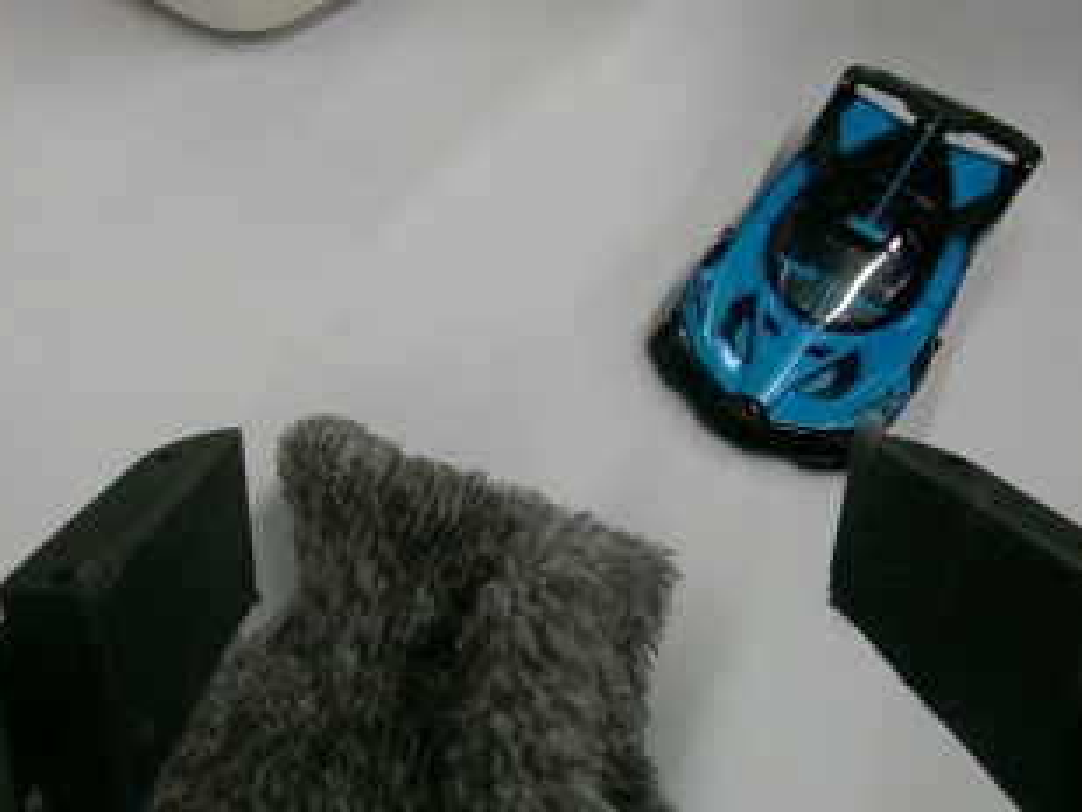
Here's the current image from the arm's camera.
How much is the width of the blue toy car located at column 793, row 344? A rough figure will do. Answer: 0.06 m
